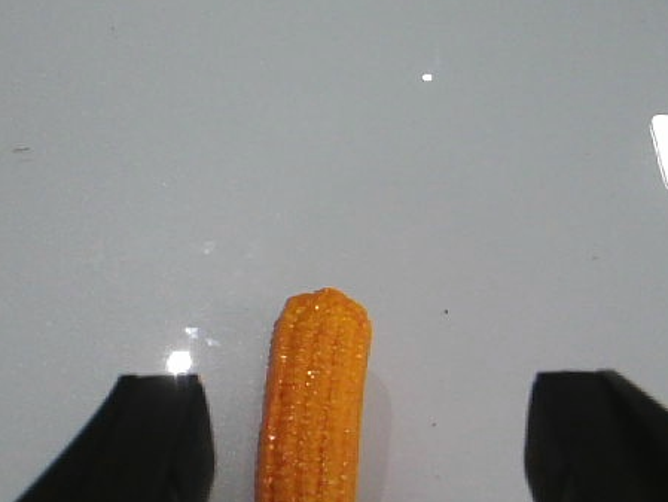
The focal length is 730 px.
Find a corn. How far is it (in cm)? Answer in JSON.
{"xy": [307, 461], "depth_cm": 28.8}
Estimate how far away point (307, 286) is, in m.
0.390
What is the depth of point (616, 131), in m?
0.480
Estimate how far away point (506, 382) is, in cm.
35.6
